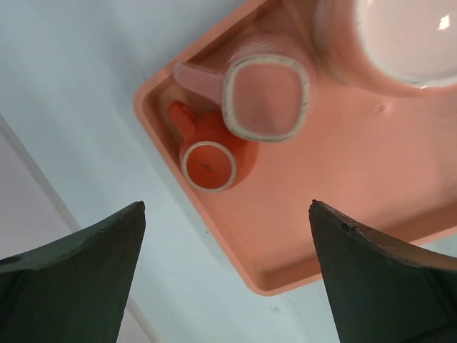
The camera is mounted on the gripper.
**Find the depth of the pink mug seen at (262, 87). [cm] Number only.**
13.8

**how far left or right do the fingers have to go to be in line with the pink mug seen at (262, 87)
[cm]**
1.8 right

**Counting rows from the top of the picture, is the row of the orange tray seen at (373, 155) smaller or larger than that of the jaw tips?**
smaller

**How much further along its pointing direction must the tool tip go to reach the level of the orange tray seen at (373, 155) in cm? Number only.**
7.5

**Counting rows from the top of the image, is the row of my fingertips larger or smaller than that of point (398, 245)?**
smaller

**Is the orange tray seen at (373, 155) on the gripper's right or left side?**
right

